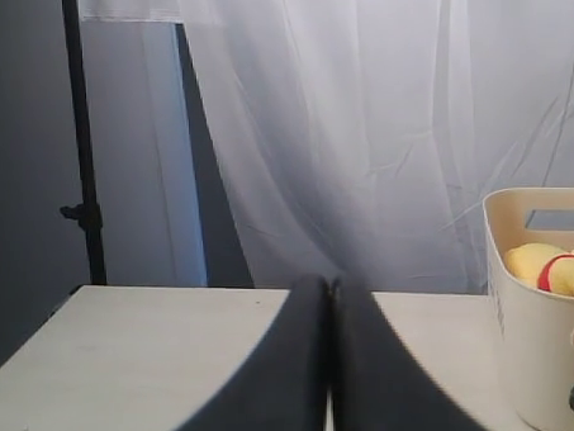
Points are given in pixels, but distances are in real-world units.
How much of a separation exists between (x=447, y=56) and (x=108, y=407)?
57.7 centimetres

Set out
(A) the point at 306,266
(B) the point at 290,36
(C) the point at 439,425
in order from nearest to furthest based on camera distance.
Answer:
(C) the point at 439,425 < (B) the point at 290,36 < (A) the point at 306,266

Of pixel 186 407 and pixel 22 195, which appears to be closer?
pixel 186 407

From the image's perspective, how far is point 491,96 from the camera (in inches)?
32.12

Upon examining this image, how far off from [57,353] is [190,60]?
19.46 inches

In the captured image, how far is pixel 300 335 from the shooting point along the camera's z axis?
0.09 m

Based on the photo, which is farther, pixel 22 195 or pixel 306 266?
pixel 22 195

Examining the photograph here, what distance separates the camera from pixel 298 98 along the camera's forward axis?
0.91m

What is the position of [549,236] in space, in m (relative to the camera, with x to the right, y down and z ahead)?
(0.303, 0.024, 0.712)

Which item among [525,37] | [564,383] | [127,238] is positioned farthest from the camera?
[127,238]

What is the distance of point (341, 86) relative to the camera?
86.9 centimetres

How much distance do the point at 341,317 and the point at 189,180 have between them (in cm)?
107.9

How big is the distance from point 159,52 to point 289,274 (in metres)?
0.44

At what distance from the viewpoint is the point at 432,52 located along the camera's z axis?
0.81m

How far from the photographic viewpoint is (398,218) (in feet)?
3.07

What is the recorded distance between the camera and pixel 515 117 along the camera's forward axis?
81.9 cm

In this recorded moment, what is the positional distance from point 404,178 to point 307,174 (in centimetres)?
15.8

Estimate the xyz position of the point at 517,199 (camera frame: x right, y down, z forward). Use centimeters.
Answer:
(26.5, -1.8, 70.6)

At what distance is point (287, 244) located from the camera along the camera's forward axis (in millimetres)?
1100

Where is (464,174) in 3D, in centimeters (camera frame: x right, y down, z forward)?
(25.2, -5.8, 87.0)

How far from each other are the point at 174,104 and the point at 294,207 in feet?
0.90

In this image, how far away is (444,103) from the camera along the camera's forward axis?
0.84m

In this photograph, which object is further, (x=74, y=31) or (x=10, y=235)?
(x=10, y=235)
